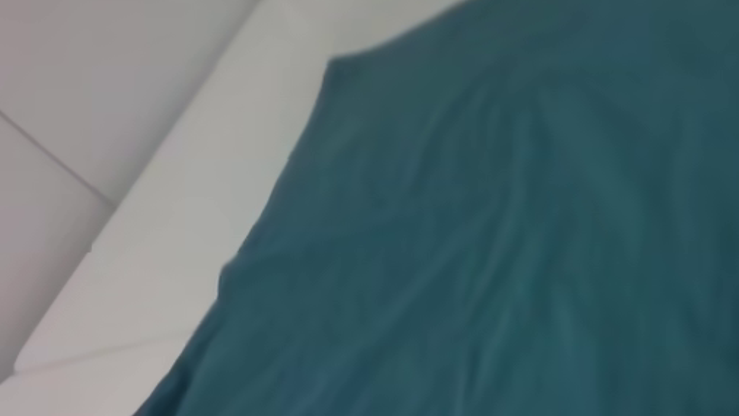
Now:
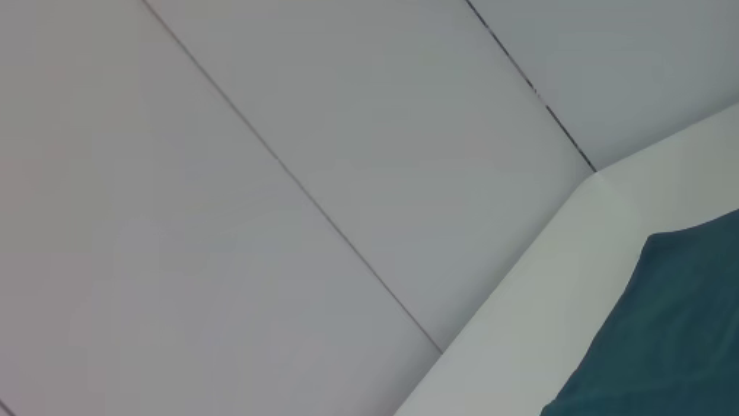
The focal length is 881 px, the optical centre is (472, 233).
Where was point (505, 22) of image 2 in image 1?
out of view
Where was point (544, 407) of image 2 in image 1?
[224, 266]
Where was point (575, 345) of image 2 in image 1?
[256, 190]
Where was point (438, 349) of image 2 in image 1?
[110, 205]
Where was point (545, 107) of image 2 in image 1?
out of view
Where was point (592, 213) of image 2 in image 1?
[272, 35]
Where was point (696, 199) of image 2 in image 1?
[377, 14]
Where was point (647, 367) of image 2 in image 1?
[331, 211]
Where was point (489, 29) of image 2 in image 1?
out of view
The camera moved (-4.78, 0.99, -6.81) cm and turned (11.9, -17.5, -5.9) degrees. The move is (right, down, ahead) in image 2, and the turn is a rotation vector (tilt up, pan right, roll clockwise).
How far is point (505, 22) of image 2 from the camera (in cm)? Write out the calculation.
Match in image 1: out of view, so can't triangulate
Estimated depth ~ 119.9 cm
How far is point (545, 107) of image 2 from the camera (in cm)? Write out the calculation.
Match in image 1: out of view, so can't triangulate
Estimated depth ~ 126.1 cm
